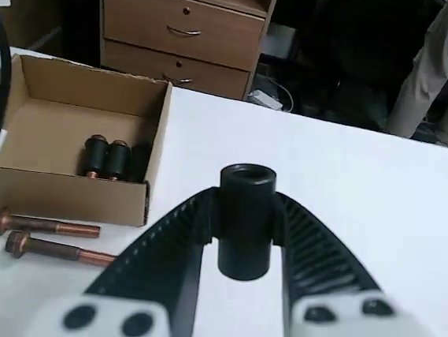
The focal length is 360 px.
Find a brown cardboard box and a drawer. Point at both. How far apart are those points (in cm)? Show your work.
Brown cardboard box: pixel (64, 102), depth: about 35.9 cm
Drawer: pixel (142, 16), depth: about 92.4 cm
Gap in the image plane: about 29.8 cm
Depth gap = 92.4 - 35.9 = 56.5 cm
Distance = sqrt(gap in the image plane^2 + depth gap^2) = sqrt(29.8^2 + 56.5^2) = 63.9 cm
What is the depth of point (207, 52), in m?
0.985
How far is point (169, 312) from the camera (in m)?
0.076
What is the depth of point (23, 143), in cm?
31.7
